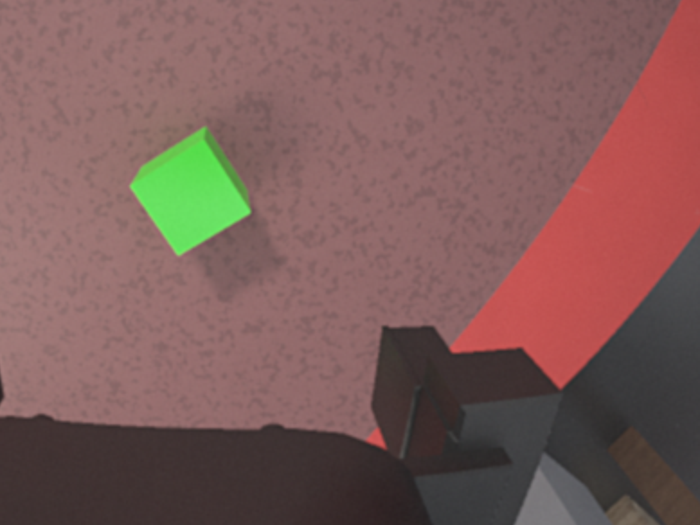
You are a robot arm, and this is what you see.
Between the point at (580, 412) and the point at (251, 54), the one closer to the camera is the point at (251, 54).
The vector from the cube seen at (191, 191) to the point at (573, 184) has a length of twenty centimetres.
From the look of it, the point at (310, 240) is twenty-seven centimetres from the camera.
The camera is separated from the cube seen at (191, 191) by twenty-one centimetres.
From the look of it, the point at (258, 20) is twenty-three centimetres from the camera.
The point at (691, 99) has a depth from the camera of twenty-nine centimetres.
